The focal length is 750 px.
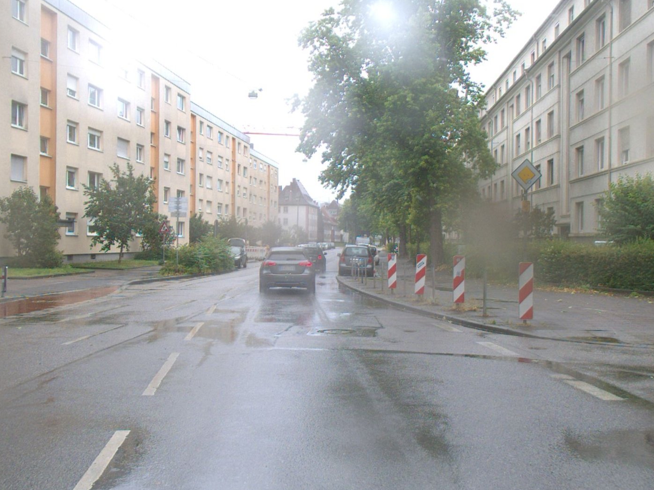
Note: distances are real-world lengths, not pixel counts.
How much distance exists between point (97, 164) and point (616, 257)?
38.0 metres

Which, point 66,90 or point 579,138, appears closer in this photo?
point 579,138

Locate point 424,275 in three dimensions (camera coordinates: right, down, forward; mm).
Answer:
(2562, 764, 19986)

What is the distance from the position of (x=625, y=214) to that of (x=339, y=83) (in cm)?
2188

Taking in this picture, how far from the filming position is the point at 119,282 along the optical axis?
105 ft

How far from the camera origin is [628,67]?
118ft

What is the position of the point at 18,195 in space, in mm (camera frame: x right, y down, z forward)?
(-16059, -2439, 38695)

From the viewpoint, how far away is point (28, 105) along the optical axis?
136 ft

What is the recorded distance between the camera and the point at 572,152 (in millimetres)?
44709

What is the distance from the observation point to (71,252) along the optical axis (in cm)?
4696

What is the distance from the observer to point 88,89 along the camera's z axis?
4951cm

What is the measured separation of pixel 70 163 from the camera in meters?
46.7

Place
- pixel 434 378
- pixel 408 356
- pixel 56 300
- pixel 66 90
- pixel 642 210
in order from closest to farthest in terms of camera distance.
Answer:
1. pixel 434 378
2. pixel 408 356
3. pixel 642 210
4. pixel 56 300
5. pixel 66 90

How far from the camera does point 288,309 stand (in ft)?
75.3

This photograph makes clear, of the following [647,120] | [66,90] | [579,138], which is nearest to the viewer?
[647,120]

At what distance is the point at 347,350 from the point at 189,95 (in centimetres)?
5293

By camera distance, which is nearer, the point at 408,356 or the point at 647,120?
the point at 408,356

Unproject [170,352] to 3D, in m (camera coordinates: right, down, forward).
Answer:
(-2.16, 1.42, 10.38)

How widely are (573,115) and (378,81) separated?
12.6m

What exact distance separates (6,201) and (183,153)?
31.4m

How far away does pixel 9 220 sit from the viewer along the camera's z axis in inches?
1480

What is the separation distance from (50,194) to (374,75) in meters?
20.5

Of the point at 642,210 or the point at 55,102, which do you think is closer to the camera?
the point at 642,210
